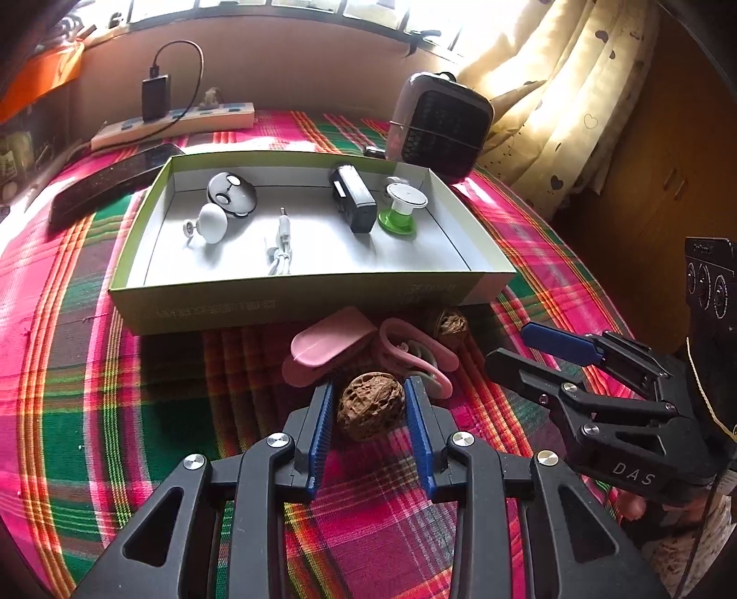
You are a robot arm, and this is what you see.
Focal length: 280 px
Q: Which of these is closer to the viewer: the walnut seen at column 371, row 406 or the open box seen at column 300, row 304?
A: the walnut
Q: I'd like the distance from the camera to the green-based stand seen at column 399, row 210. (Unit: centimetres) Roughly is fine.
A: roughly 22 cm
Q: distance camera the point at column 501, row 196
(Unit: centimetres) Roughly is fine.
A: roughly 40 cm
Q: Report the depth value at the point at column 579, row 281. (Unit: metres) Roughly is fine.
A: roughly 0.30 m
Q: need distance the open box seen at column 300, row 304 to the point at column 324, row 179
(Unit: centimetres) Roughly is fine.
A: roughly 15 cm
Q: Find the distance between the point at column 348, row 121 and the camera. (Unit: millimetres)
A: roughly 430 mm
